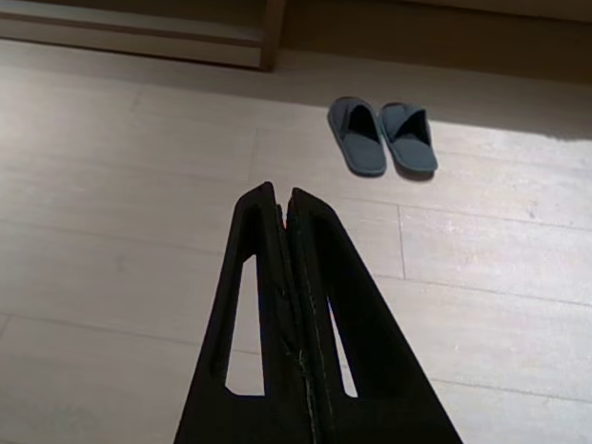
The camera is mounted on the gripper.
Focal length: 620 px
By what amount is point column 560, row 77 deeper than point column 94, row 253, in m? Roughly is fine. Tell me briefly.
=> Roughly 0.7 m.
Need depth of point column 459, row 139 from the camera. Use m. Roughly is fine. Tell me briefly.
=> 1.4 m from the camera.
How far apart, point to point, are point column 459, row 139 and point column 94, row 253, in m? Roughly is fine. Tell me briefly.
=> 0.8 m
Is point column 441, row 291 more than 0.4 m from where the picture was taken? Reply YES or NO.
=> YES
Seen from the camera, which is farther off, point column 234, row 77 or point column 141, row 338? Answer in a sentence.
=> That's point column 234, row 77.
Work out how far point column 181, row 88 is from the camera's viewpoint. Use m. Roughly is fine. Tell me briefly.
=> Approximately 1.4 m.
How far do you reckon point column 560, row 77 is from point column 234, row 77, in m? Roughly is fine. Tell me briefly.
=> Estimated: 0.9 m.
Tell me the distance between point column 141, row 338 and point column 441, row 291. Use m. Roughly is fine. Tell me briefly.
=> roughly 0.5 m
